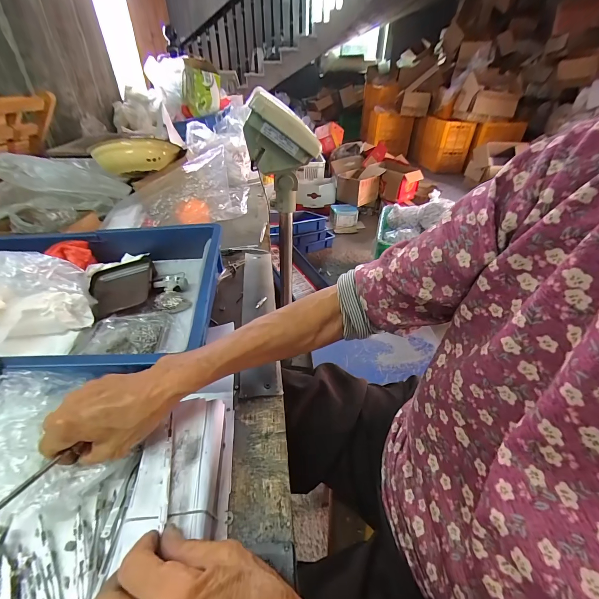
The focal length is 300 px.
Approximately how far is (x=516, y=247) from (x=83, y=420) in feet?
1.105

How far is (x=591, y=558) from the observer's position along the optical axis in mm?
149

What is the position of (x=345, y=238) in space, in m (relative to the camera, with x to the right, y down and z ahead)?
(0.349, -0.467, 2.280)

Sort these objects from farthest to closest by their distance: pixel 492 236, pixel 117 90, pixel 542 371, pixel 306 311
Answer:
1. pixel 117 90
2. pixel 306 311
3. pixel 492 236
4. pixel 542 371

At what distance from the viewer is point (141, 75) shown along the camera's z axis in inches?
72.00

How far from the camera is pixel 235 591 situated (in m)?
0.161

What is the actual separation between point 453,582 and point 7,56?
2.119 meters

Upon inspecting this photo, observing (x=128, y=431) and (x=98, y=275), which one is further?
(x=98, y=275)

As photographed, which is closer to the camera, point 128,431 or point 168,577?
point 168,577

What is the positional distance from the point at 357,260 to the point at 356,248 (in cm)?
15.5

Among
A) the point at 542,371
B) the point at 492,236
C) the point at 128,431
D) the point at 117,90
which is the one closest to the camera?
the point at 542,371

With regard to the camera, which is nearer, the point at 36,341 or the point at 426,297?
the point at 426,297

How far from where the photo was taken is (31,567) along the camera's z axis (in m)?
0.230

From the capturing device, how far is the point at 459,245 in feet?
0.783

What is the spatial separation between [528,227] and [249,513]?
311mm

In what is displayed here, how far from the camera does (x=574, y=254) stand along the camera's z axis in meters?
0.165

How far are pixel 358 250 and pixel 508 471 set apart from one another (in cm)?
198.2

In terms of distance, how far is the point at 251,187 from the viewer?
3.341 ft

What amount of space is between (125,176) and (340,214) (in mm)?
1802

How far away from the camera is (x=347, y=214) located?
2395mm

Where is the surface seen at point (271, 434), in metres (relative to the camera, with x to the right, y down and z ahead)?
(-0.030, 0.145, 0.322)

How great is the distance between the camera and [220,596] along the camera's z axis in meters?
0.155

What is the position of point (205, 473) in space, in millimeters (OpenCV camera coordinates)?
(-78, 144, 248)
